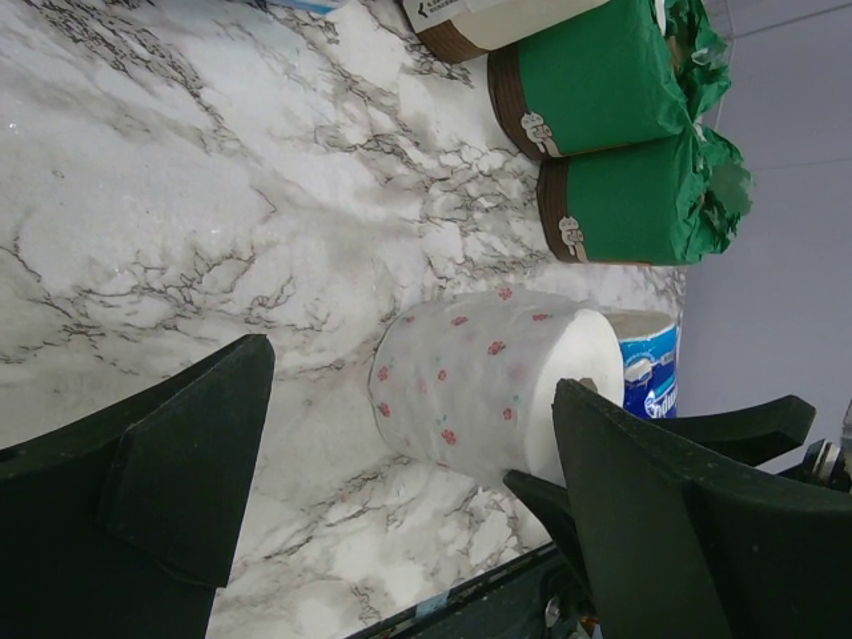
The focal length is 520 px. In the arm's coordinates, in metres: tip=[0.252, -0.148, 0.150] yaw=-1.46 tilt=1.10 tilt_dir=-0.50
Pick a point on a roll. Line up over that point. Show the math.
Roll: at (469, 366)
Going straight down, the gripper lands at: (193, 356)
Offset right in the image: about 0.112 m
Offset up in the image: about -0.010 m
Image right, in the arm's axes = (cos(yaw), sin(yaw)) = (cos(-1.46), sin(-1.46)) = (0.111, -0.994)
Image up, in the arm's axes = (-sin(yaw), cos(yaw)) = (0.994, 0.111)
Move = offset right * image right + offset up * image up = 0.112 * (0.111, -0.994) + (-0.010) * (0.994, 0.111) = (0.002, -0.112) m
New position = tip + move = (0.252, -0.148) + (0.002, -0.112) = (0.254, -0.260) m
Distance to move = sqrt(0.002^2 + (-0.112)^2) = 0.112 m
Lined up to begin with (within 0.02 m)? 0.112 >= 0.02, so no
